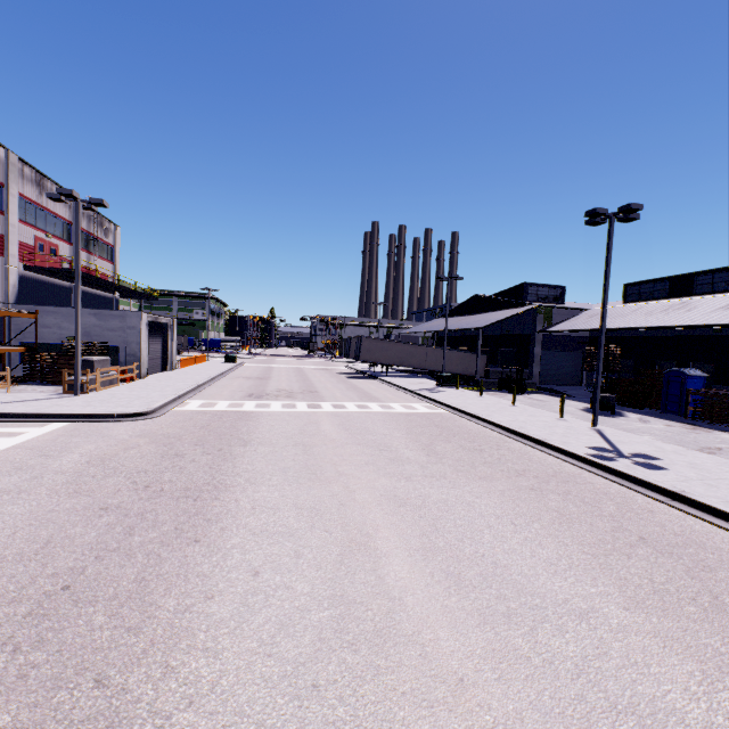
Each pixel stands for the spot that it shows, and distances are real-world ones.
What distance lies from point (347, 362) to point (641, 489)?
199 ft

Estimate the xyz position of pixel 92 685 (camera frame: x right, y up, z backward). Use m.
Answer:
(-2.77, -3.27, -3.72)

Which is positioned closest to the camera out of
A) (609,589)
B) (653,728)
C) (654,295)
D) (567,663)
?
(653,728)

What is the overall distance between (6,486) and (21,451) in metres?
3.08

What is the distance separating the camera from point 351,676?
397 centimetres

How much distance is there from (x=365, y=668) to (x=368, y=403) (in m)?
18.3

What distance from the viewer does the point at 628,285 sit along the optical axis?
35625 millimetres

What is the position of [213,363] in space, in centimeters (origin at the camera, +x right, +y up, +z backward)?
(-1892, 7, -4569)

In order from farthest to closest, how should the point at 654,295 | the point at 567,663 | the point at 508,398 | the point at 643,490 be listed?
the point at 654,295, the point at 508,398, the point at 643,490, the point at 567,663

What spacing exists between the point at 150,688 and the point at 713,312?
3087 cm

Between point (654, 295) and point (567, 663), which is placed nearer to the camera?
point (567, 663)

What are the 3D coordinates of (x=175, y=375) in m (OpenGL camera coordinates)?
(-15.79, -0.91, -30.53)

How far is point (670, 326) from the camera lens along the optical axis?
22.8 metres

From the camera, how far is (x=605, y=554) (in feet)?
21.9

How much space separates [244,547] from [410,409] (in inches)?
610

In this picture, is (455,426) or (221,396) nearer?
(455,426)

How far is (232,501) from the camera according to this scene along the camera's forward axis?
805 centimetres

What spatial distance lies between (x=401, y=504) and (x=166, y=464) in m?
6.64

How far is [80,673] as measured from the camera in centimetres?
384

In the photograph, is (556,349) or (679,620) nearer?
(679,620)

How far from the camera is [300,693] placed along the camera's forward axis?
3.74 meters

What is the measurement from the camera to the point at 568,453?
12.6 meters

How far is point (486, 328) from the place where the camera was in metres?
43.5
